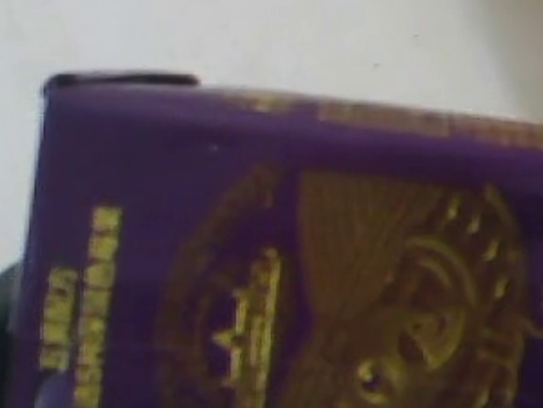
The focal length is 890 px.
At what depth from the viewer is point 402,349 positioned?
0.08m

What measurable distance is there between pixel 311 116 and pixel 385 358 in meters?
0.02

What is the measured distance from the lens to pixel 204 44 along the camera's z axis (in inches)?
12.46

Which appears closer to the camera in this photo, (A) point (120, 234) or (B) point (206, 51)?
(A) point (120, 234)

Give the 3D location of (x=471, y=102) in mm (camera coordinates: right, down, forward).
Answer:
(73, -37, 323)

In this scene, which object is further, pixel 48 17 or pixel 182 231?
pixel 48 17

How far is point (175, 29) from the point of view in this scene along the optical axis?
1.037 ft

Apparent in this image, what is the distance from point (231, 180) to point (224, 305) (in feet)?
0.04

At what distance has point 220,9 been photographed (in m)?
0.32

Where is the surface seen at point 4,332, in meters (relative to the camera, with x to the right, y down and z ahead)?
(-0.025, 0.012, 0.092)

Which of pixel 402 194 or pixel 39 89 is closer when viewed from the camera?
pixel 402 194

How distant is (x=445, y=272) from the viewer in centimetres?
8.2

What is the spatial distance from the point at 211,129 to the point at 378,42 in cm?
24.7

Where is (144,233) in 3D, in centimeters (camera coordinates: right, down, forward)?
(-1.1, 0.2, 8.5)

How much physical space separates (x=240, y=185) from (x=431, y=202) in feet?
0.06

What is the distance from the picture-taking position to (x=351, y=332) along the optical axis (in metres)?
0.08

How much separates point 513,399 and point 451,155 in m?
0.02

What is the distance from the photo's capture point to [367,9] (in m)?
0.32

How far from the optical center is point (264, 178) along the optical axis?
0.08 metres

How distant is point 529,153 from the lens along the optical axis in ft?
0.27

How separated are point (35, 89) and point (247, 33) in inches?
2.87
